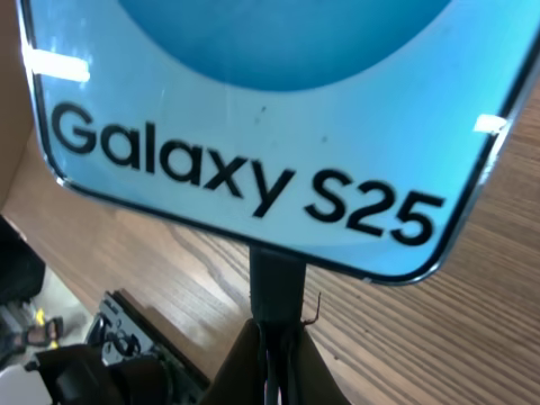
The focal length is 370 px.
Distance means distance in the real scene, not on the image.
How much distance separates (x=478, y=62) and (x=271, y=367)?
7.6 centimetres

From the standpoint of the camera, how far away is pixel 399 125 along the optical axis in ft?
0.149

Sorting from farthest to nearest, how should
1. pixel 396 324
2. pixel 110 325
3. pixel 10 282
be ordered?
pixel 10 282
pixel 110 325
pixel 396 324

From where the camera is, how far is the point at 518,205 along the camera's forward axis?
0.927 ft

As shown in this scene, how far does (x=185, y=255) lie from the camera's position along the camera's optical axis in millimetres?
455

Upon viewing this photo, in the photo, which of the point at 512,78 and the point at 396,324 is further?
the point at 396,324

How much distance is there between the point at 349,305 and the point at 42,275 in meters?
2.135

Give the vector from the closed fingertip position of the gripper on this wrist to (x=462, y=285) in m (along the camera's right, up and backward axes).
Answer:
(0.156, -0.033, -0.199)

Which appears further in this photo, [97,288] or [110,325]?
[97,288]

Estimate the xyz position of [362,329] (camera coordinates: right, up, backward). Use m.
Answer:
(0.085, -0.115, -0.330)

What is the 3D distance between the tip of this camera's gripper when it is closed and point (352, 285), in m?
0.261

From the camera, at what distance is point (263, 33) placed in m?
0.046

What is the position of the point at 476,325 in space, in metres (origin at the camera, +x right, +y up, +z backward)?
(0.164, -0.098, -0.285)

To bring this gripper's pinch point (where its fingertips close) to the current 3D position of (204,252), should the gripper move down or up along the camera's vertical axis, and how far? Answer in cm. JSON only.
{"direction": "down", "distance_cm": 2.5}

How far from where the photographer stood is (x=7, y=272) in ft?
6.252

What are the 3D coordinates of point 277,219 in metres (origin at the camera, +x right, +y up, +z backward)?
(0.001, -0.003, -0.056)

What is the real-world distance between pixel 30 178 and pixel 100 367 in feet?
1.581

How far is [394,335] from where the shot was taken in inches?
12.42

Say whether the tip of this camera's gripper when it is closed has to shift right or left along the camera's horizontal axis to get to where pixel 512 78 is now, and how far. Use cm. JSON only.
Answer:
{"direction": "right", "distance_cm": 2.7}

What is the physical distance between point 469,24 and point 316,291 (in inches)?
13.26

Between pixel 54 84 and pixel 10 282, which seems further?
pixel 10 282

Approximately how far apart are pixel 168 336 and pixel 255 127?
45.4 cm

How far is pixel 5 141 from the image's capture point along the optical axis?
2.223ft

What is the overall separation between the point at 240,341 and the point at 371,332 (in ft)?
0.922

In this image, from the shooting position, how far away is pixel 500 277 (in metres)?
0.282

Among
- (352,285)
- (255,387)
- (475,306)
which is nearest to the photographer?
(255,387)

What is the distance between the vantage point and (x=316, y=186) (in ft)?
0.170
